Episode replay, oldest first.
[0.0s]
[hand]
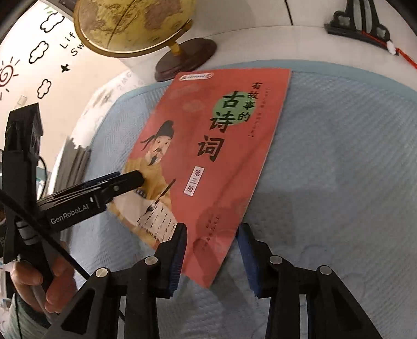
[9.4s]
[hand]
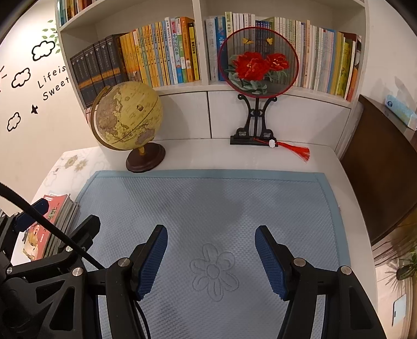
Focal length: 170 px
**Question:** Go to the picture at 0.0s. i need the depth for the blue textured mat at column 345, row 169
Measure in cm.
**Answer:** ~9.1 cm

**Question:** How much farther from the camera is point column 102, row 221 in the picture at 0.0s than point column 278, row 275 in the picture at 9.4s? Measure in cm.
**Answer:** 12.0 cm

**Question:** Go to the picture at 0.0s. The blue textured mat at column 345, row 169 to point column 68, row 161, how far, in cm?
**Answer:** ~39.8 cm

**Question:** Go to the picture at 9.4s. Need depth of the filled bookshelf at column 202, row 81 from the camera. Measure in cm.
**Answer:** ~43.0 cm

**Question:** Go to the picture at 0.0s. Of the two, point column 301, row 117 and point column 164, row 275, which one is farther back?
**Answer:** point column 301, row 117

